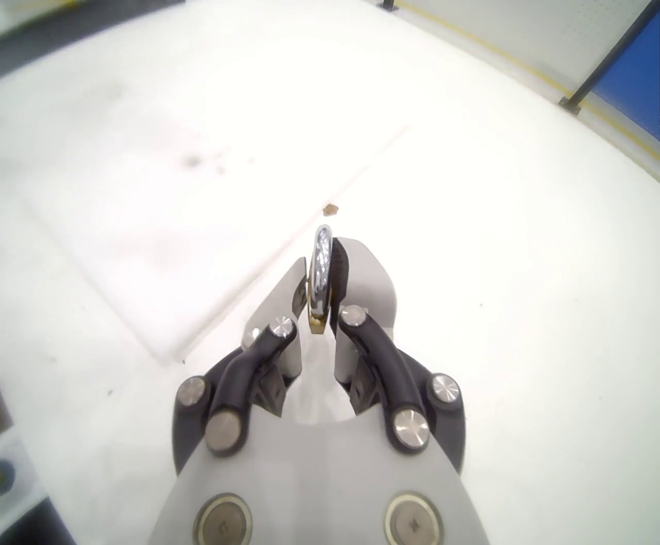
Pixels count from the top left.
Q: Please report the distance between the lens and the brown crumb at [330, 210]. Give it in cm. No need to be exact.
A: about 20 cm
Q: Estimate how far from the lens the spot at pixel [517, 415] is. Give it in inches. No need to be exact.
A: about 6 in
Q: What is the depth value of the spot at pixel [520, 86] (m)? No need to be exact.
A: about 0.31 m
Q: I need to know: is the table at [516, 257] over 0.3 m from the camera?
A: no
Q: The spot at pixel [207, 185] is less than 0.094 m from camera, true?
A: no
